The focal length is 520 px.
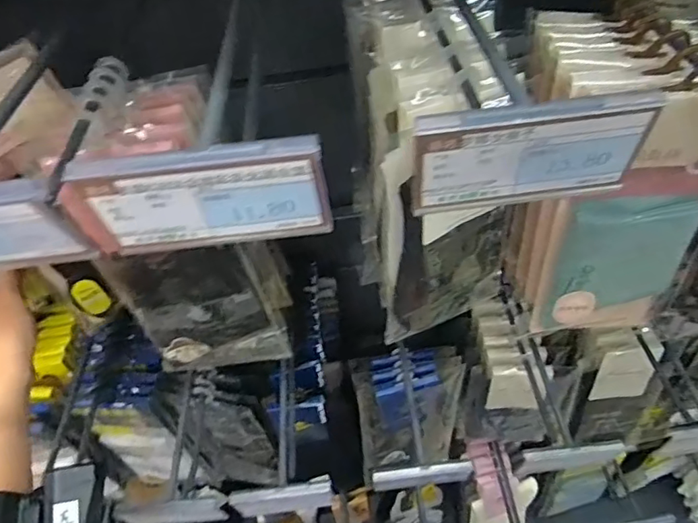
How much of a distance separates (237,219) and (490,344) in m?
0.434

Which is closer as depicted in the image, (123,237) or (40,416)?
(123,237)

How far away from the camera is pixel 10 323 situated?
1.212 feet

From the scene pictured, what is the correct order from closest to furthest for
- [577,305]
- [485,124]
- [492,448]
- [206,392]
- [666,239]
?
[485,124]
[666,239]
[577,305]
[206,392]
[492,448]

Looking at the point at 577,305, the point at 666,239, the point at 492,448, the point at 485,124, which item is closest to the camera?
the point at 485,124

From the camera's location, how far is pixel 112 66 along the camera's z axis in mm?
311

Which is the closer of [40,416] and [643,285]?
[643,285]

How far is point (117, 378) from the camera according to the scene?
0.579 m

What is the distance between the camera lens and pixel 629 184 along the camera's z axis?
331mm

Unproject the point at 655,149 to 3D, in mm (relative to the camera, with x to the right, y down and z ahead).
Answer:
(178, -65, 296)

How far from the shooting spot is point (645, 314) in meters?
0.403

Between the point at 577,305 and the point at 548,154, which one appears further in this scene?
the point at 577,305

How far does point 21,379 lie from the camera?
366 millimetres

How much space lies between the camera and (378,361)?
0.554m

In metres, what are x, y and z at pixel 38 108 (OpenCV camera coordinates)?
(-0.225, -0.112, 0.382)

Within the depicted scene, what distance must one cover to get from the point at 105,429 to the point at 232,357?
0.272 meters

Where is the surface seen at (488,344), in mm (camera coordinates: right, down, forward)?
(151, 89, 564)

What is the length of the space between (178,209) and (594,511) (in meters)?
0.969

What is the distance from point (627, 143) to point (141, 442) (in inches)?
23.98

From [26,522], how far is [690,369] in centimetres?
66.6

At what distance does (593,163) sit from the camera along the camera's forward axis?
182 millimetres

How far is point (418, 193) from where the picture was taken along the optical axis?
0.615 feet

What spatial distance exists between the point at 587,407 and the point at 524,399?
95 mm
